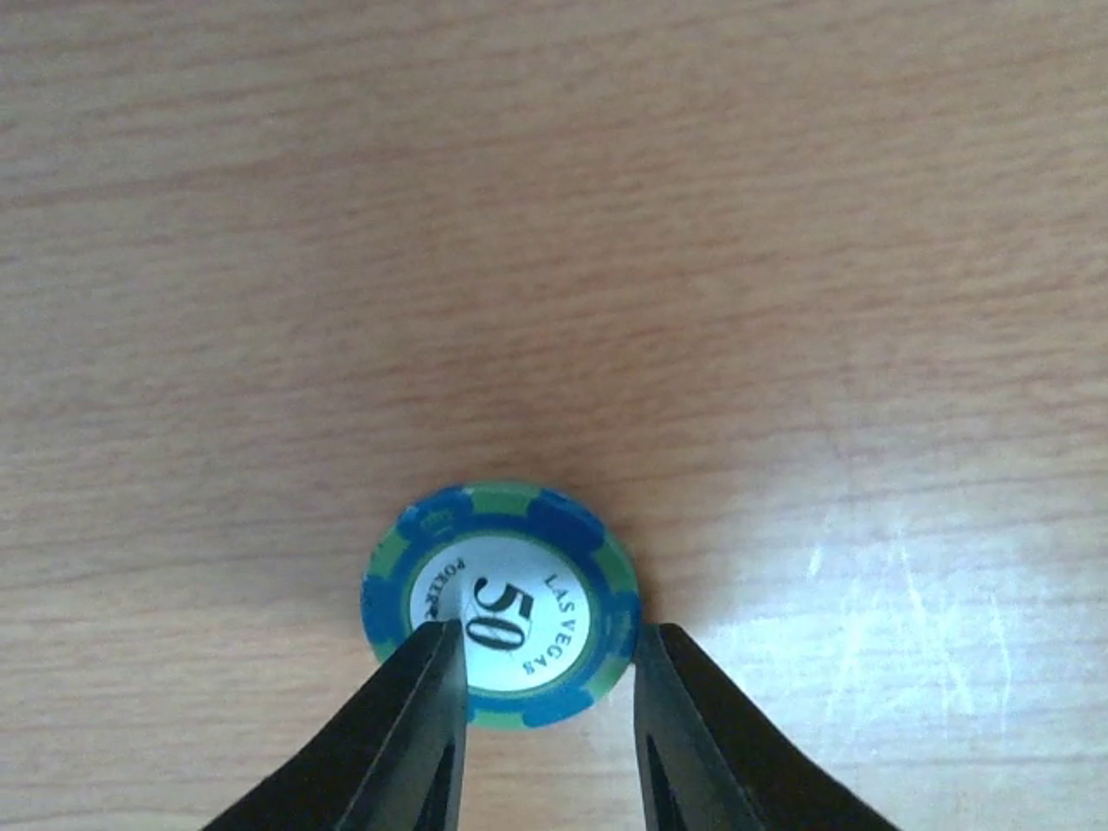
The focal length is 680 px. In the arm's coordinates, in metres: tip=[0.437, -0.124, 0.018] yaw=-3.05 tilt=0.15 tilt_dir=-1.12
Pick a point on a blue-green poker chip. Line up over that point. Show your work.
Blue-green poker chip: pixel (513, 558)
Spot straight below the gripper: (552, 657)
Error right in the image ≈ -0.006 m
Error up in the image ≈ 0.016 m
Image right, in the arm's axes = (cos(yaw), sin(yaw)) = (cos(-3.05), sin(-3.05)) = (-0.996, -0.091)
Image up, in the arm's axes = (-sin(yaw), cos(yaw)) = (0.091, -0.996)
Move = error right * image right + error up * image up = -0.006 * (-0.996, -0.091) + 0.016 * (0.091, -0.996) = (0.007, -0.015) m
Goal = tip + move = (0.437, -0.124) + (0.007, -0.015) = (0.444, -0.139) m
Distance to move = sqrt(0.007^2 + (-0.015)^2) = 0.017 m
Already lined up (within 0.02 m)? 0.017 < 0.02, so yes
